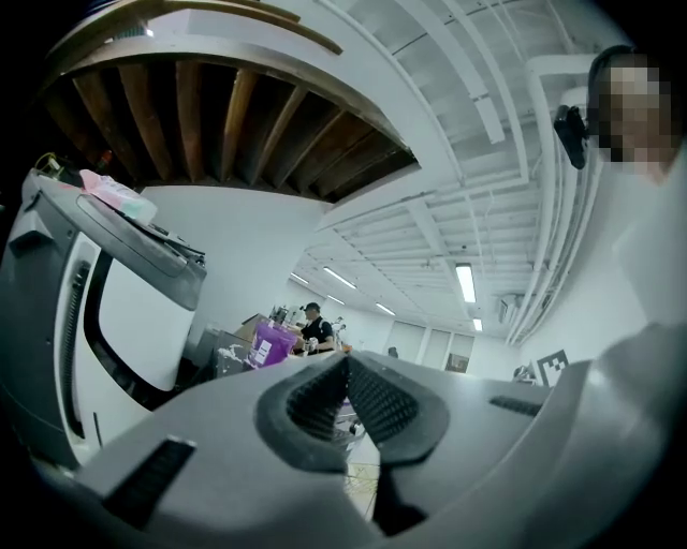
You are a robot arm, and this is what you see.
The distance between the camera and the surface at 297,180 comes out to 1.55 metres.
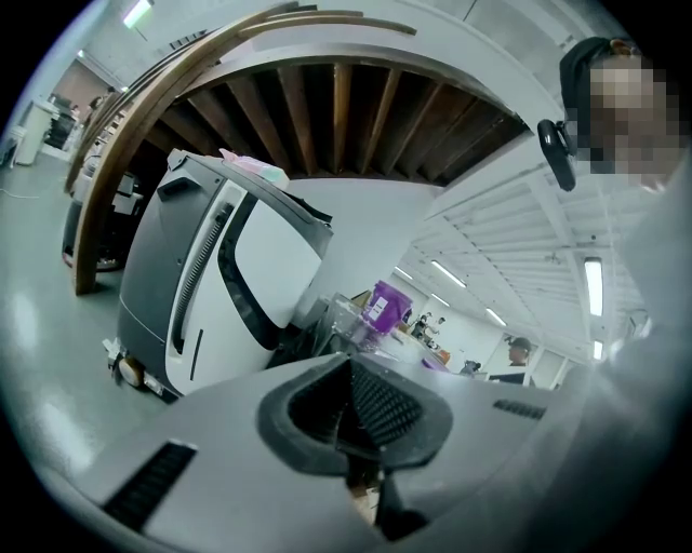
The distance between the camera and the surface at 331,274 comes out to 1.75 metres.
